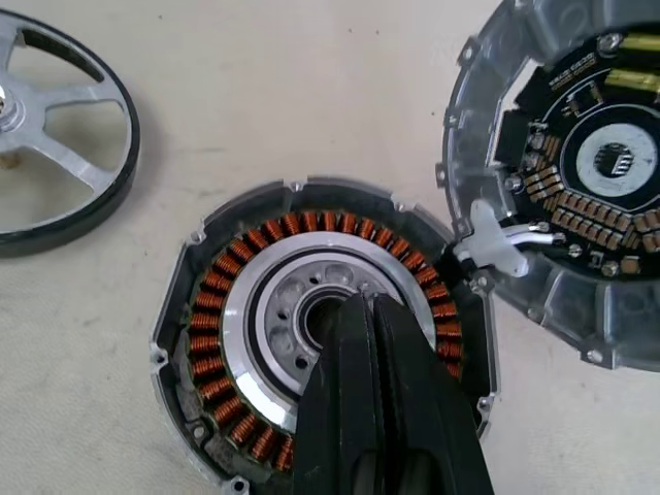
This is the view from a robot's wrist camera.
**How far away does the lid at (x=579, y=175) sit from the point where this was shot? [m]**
0.095 meters

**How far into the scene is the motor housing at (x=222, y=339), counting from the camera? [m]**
0.104 meters

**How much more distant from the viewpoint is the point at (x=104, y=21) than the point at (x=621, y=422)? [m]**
0.047 meters

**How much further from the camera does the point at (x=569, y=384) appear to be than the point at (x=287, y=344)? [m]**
0.033 meters

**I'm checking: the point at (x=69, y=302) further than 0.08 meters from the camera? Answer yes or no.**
yes

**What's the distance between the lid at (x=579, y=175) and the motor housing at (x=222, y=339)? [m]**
0.096 meters

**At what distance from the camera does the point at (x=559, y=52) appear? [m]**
0.092 meters

